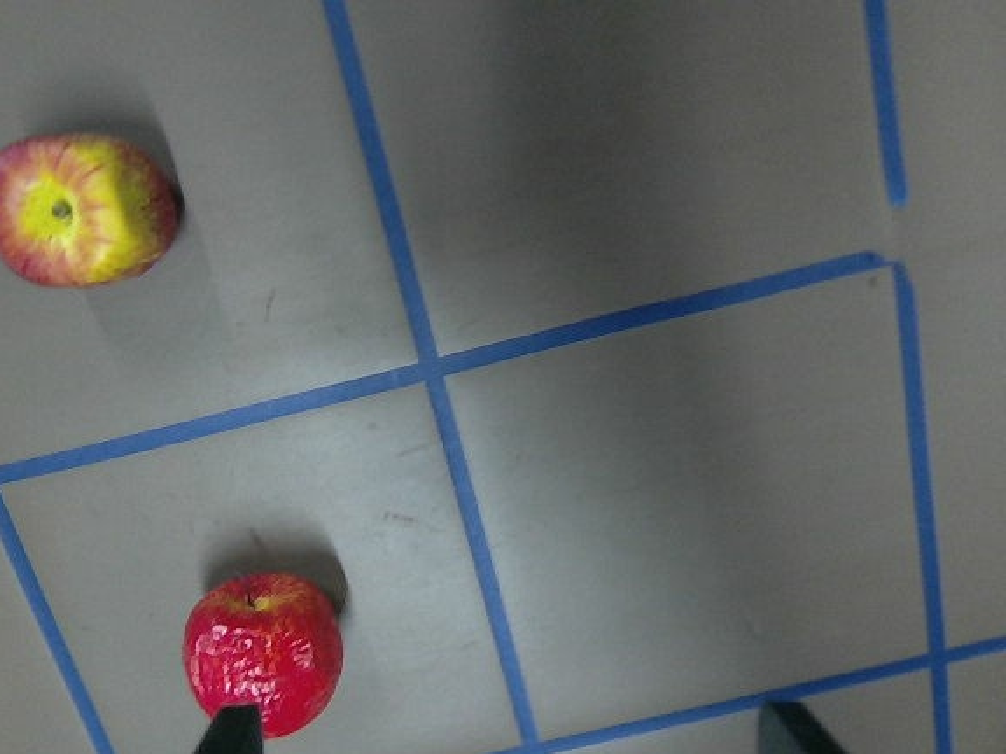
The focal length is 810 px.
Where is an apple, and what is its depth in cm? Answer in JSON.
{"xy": [79, 209], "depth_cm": 32.2}
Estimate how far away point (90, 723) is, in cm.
46.4
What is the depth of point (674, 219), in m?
0.394
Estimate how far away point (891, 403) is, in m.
0.423
